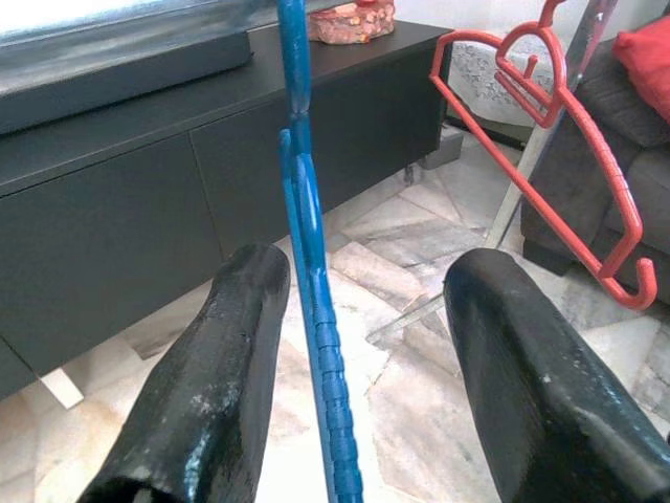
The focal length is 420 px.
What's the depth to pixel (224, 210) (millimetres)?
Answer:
Close to 797 millimetres.
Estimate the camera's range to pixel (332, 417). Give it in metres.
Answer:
0.090 metres, roughly.
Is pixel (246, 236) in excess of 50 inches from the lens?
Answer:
nope
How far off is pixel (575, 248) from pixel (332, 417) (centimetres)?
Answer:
Estimated: 27.0 centimetres.
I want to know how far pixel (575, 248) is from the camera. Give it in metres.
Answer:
It's about 0.296 metres away.
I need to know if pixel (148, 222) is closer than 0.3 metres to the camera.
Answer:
nope
